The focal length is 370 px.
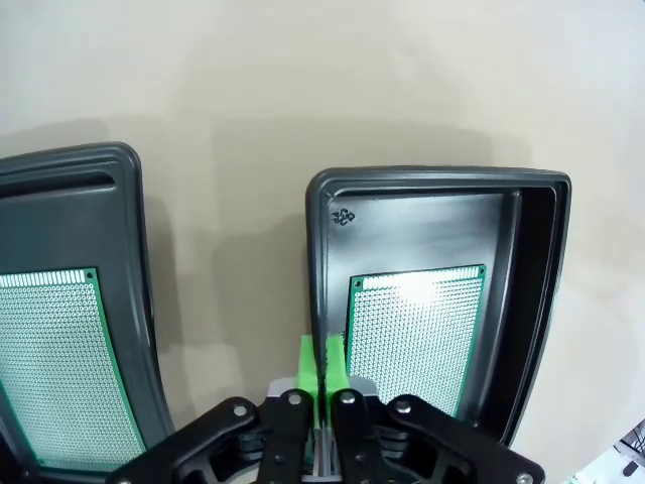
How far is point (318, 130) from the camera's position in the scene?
15.3 centimetres

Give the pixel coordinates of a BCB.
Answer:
[419, 332]

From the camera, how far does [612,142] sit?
214mm

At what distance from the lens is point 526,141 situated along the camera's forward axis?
186mm

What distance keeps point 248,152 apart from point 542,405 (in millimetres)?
297

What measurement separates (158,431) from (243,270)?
9.8 cm

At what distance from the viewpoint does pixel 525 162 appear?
0.620ft

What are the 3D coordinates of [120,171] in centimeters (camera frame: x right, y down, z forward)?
(-6.8, -2.5, 10.7)

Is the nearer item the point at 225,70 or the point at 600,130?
the point at 225,70

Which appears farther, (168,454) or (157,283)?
(157,283)

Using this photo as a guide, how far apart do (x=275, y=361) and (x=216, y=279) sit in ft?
0.17

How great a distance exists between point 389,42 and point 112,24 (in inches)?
5.06

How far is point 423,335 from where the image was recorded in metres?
0.18

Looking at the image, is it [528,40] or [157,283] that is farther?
[528,40]

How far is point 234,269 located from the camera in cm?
15.5

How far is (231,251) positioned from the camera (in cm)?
15.3

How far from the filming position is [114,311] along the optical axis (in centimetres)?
14.0

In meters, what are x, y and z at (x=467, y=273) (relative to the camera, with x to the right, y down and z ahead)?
(0.074, 0.014, 0.175)
